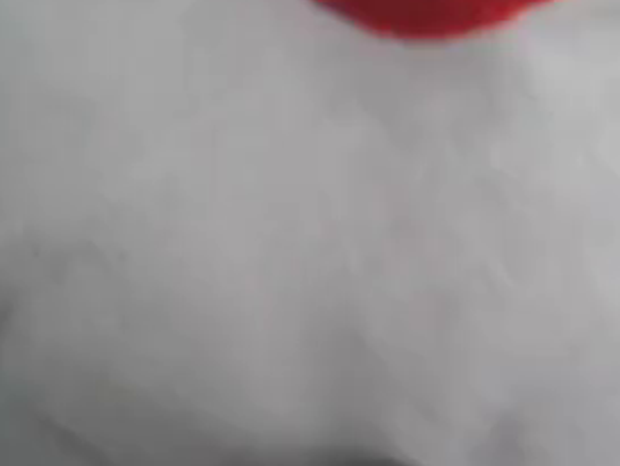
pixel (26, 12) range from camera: 4.7 inches.
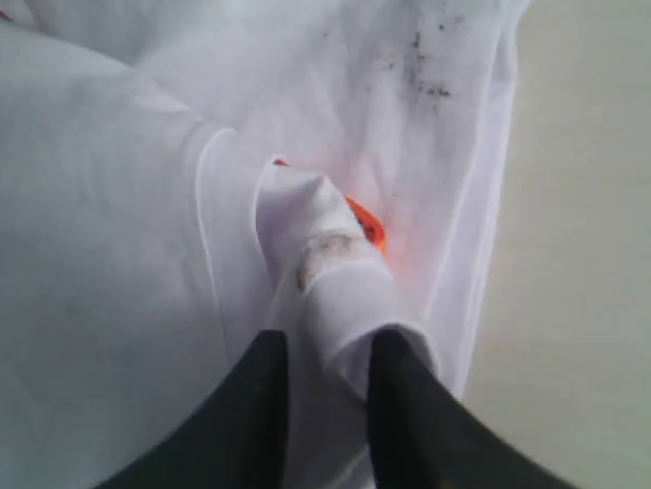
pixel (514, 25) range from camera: 5.1 inches.
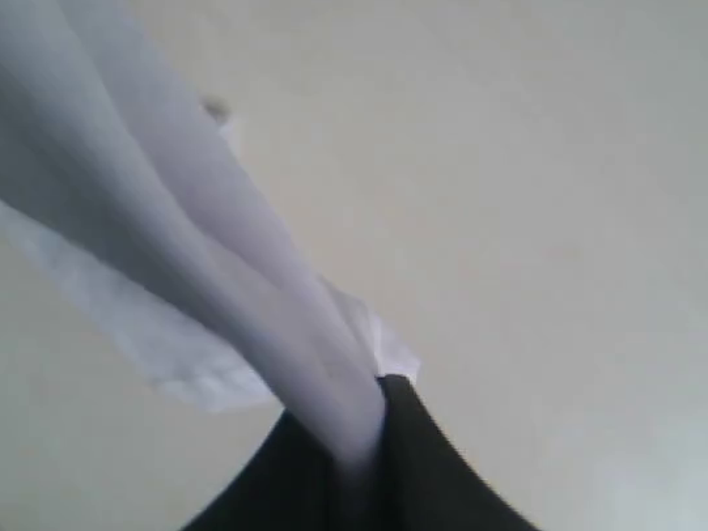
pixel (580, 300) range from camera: 10.9 inches.
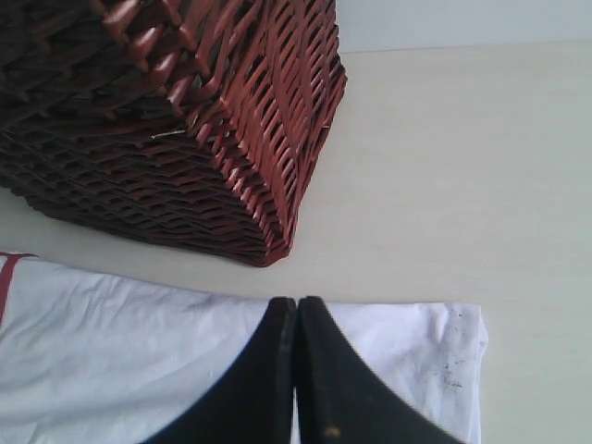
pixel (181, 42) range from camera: 7.4 inches.
